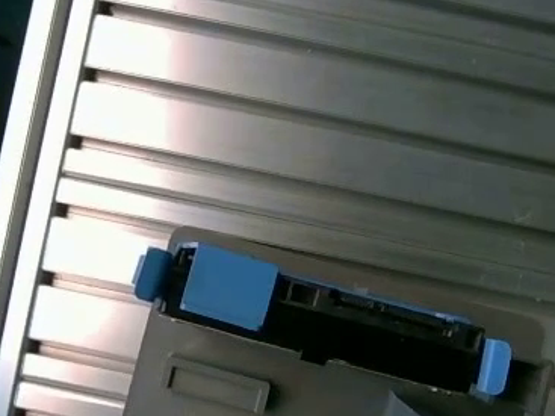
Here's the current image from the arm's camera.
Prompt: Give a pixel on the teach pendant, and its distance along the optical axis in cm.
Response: teach pendant not found

Prompt: Distance of the surface at (201, 155) from the lens?
Response: 34.7 centimeters

Prompt: What distance is the ribbed metal table at (390, 83) from the camera at?
Response: 35.3 centimeters

Prompt: Camera-to-surface at (430, 159) range?
Response: 34.9 centimeters

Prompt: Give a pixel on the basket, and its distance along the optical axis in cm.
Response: basket not found

